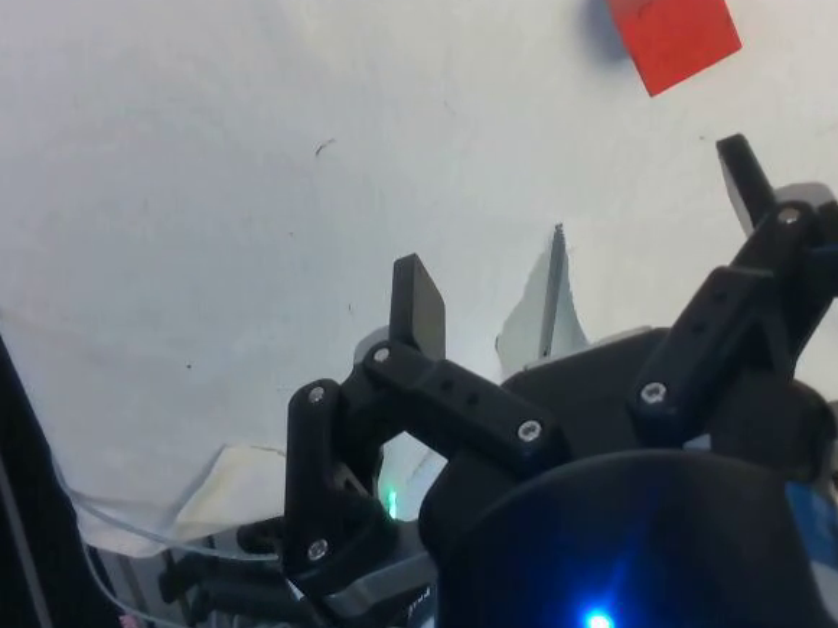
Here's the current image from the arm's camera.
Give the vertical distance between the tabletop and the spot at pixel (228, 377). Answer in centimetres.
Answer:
0.0
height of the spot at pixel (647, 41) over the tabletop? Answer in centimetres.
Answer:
5.1
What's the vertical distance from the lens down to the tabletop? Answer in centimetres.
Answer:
46.3
